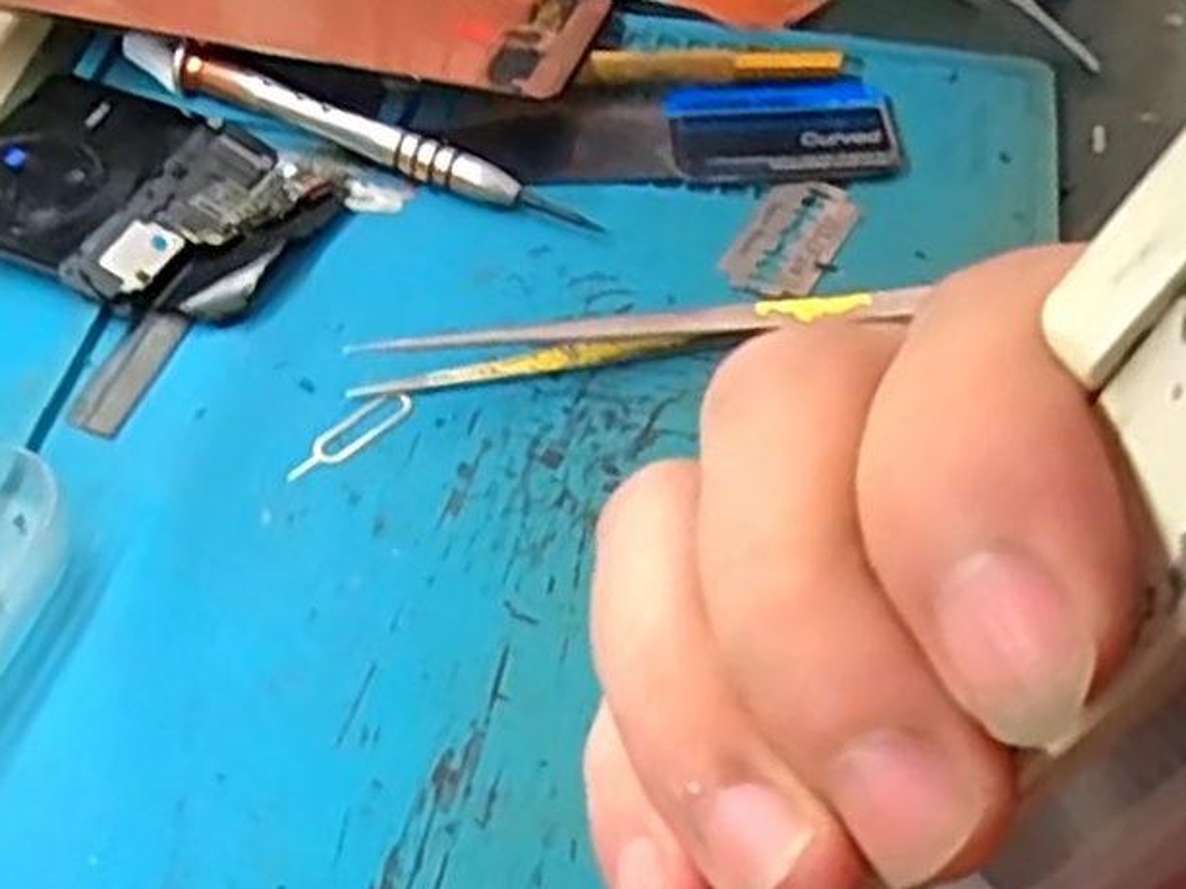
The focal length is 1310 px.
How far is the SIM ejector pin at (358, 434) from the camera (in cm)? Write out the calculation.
Opposite edges: (290, 482), (409, 395)
Physical span ≈ 3.1 cm
Apparent span = sqrt((409 - 290)^2 + (482 - 395)^2) = 147 px
Depth = focal length * physical span / apparent span = 1310 * 3.1 / 147 = 27.6 cm
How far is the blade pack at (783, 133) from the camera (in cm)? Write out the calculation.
Opposite edges: (669, 139), (896, 128)
Physical span ≈ 5.6 cm
Apparent span = sqrt((896 - 669)^2 + (139 - 128)^2) = 227 px
Depth = focal length * physical span / apparent span = 1310 * 5.6 / 227 = 32.3 cm
